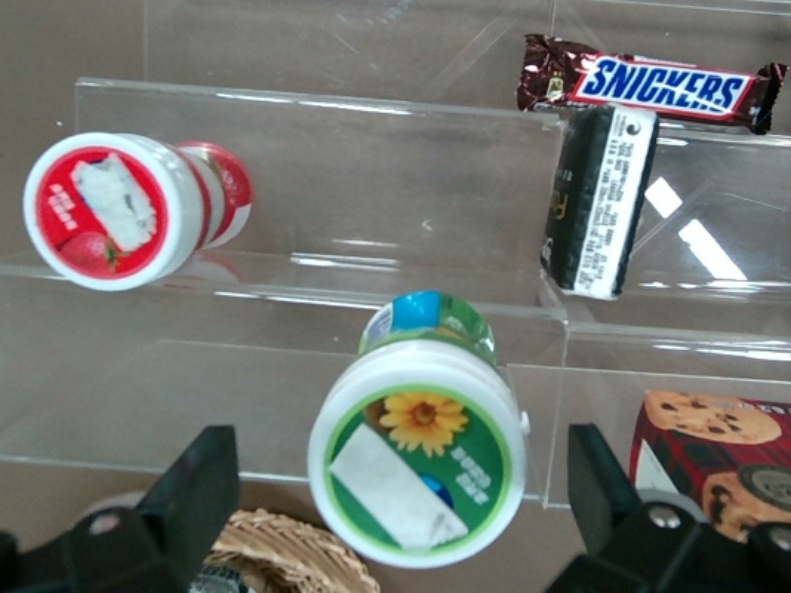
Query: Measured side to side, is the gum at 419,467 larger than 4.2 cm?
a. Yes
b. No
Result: a.
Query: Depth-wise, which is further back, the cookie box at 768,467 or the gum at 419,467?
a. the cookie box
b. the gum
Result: a.
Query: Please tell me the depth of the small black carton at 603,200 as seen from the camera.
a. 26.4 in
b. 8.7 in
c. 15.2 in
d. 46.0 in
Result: b.
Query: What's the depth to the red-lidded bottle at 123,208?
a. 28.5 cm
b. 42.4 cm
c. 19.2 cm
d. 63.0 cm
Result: c.
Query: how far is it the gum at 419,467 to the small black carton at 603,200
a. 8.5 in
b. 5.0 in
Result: b.
